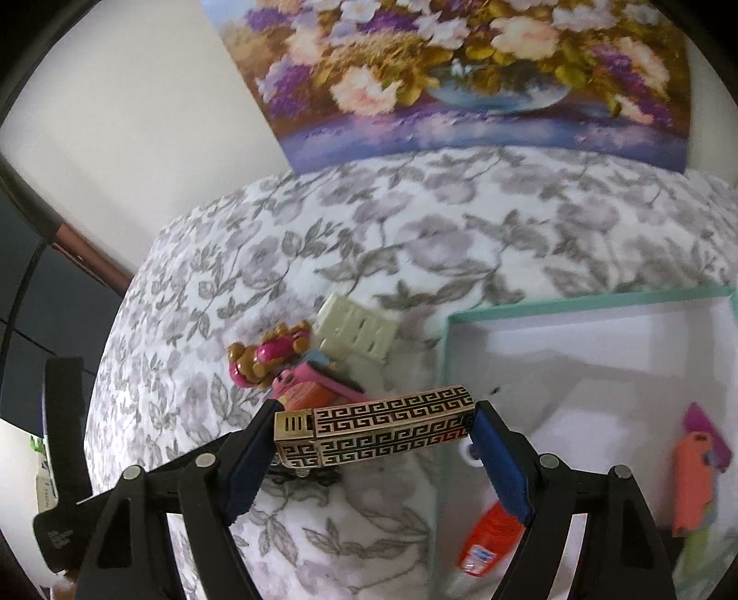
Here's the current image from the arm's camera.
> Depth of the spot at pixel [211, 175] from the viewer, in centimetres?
43.2 centimetres
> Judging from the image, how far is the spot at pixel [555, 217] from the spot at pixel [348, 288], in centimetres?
20.0 centimetres
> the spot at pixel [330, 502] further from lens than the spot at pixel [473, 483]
Yes
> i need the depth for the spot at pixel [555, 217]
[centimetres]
20.3 centimetres
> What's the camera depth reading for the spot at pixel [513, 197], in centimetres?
22.7 centimetres
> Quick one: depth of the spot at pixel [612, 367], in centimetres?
14.0 centimetres
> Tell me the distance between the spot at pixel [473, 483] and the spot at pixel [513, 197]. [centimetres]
24.4 centimetres
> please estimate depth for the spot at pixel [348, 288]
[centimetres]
24.5 centimetres
